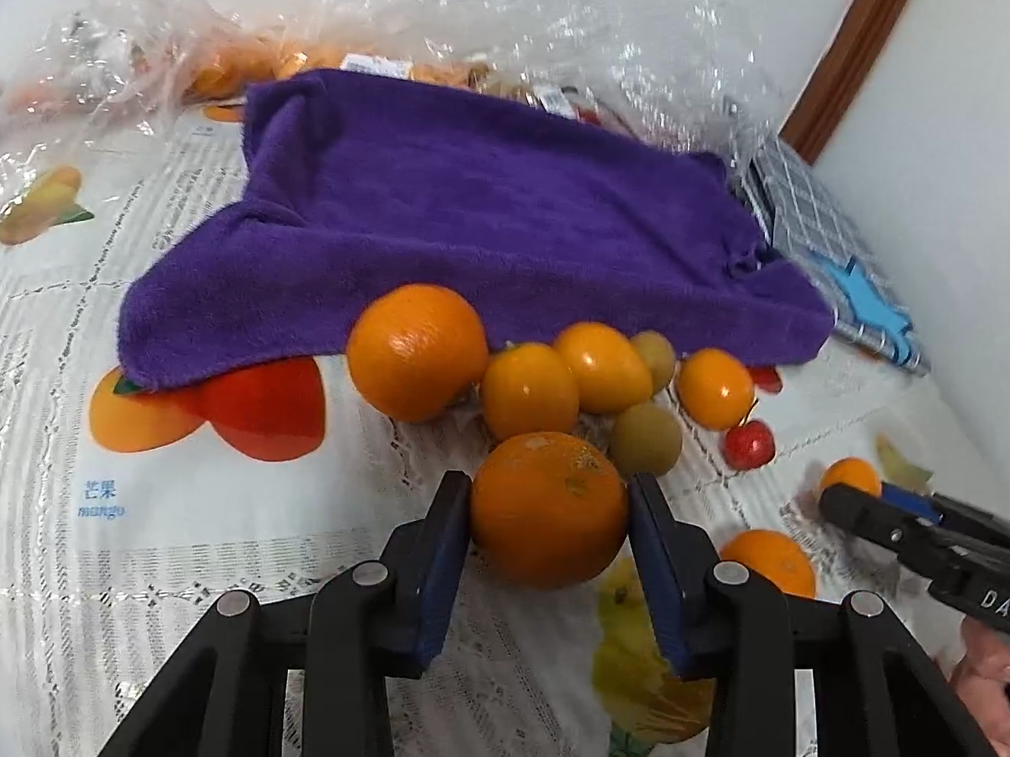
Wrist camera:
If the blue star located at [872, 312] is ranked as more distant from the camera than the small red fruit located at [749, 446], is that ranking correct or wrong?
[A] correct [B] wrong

[A] correct

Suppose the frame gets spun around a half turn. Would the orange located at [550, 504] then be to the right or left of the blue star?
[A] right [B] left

[A] right

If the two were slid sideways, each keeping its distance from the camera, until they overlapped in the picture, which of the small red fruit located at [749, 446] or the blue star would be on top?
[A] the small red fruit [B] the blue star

[A] the small red fruit

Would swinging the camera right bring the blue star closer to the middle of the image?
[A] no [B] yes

[B] yes

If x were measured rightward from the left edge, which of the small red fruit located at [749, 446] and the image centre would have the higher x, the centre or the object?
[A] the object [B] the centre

[A] the object

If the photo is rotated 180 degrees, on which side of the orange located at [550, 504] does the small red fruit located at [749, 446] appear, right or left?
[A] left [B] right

[A] left

